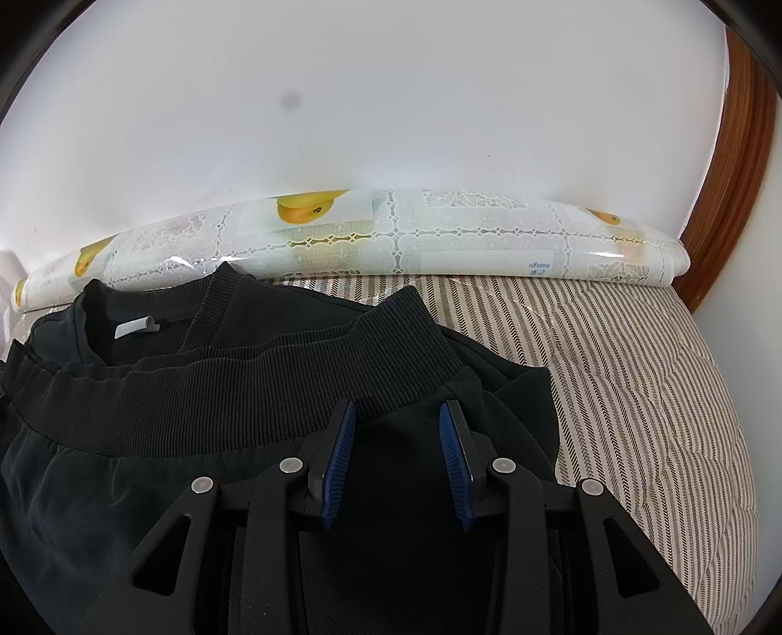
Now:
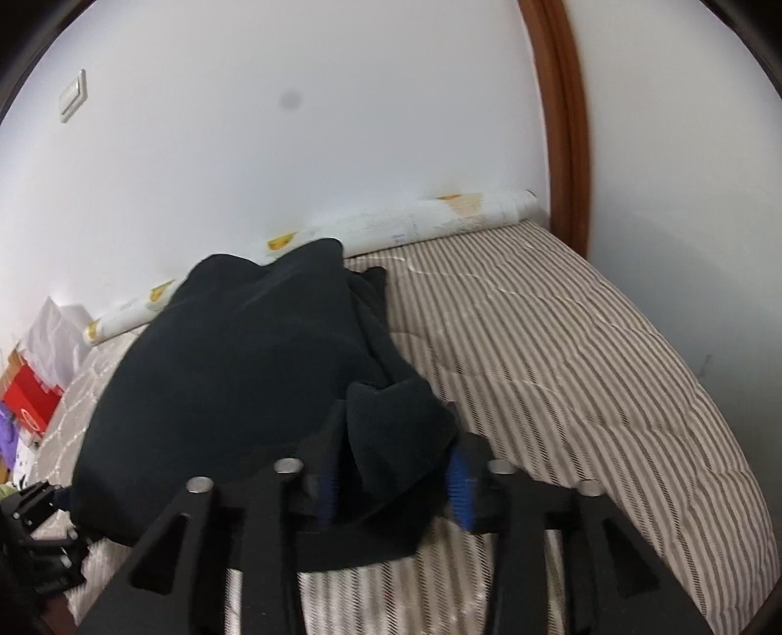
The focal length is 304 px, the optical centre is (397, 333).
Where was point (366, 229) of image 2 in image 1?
[486, 233]
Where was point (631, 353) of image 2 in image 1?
out of view
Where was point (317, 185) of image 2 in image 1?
[401, 114]
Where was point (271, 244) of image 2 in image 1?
[287, 210]
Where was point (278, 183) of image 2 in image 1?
[323, 91]
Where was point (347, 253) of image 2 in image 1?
[442, 268]
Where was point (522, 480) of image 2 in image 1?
on the gripper
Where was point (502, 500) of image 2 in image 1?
on the gripper
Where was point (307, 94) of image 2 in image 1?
out of view
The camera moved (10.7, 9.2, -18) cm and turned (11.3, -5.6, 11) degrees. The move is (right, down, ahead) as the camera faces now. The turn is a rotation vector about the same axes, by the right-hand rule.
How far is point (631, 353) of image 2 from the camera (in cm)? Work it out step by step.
Same point in image 1: out of view, so can't triangulate
Depth ≈ 17.6 cm
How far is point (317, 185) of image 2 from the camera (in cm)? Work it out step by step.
Same point in image 1: (401, 114)
Lens distortion: too large to triangulate
Depth ≈ 37.7 cm
